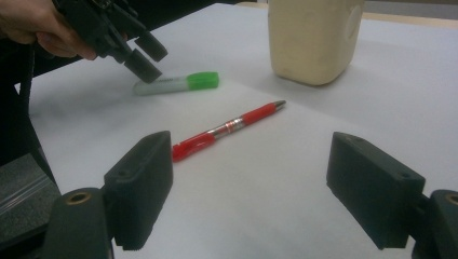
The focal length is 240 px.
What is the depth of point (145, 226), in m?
0.072
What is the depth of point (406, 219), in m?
0.068
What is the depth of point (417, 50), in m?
0.309
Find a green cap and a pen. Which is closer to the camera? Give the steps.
Green cap: pixel (204, 80), depth: about 31.5 cm
Pen: pixel (194, 144), depth: about 22.7 cm
Depths: 22.7 < 31.5
Answer: pen
